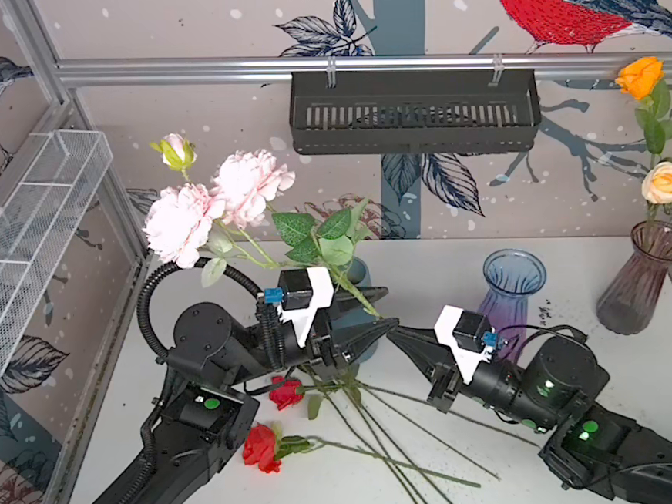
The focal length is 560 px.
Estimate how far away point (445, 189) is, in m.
1.205
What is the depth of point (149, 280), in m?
0.476
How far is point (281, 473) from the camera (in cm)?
91.0
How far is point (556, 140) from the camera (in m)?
1.115
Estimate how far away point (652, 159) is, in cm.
94.0
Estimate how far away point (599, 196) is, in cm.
121.9
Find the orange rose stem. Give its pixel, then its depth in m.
(640, 77), 0.905 m
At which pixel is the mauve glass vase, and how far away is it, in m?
(626, 305), 1.062 m
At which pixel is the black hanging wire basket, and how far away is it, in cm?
(364, 116), 109.6 cm
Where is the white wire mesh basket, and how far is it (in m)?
(52, 179), 0.919 m
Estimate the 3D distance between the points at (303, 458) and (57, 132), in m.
0.679
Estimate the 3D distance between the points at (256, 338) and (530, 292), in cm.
46.8
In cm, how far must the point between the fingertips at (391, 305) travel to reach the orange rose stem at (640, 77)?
61.4
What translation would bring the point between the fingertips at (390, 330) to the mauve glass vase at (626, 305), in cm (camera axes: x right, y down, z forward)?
45.6, -2.0, 40.8
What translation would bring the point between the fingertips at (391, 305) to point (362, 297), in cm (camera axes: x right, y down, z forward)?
-3.2, -0.9, -1.1
